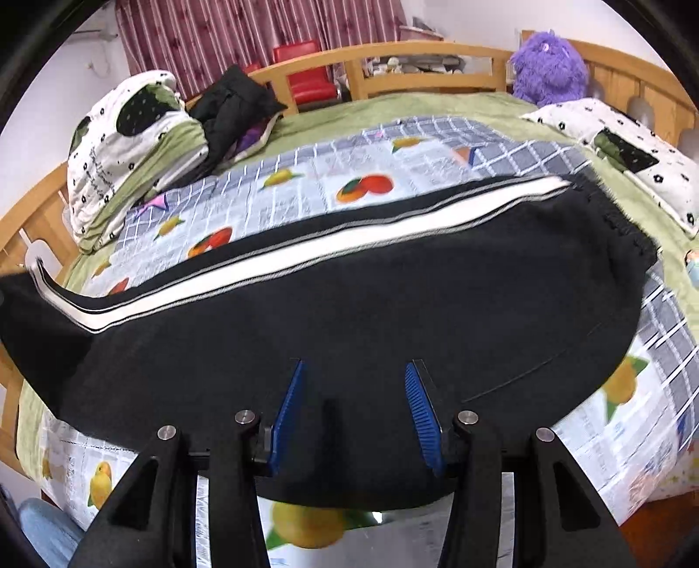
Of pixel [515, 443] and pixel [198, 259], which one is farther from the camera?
pixel [198, 259]
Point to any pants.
[350, 315]
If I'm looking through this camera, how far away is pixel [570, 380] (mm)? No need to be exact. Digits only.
135
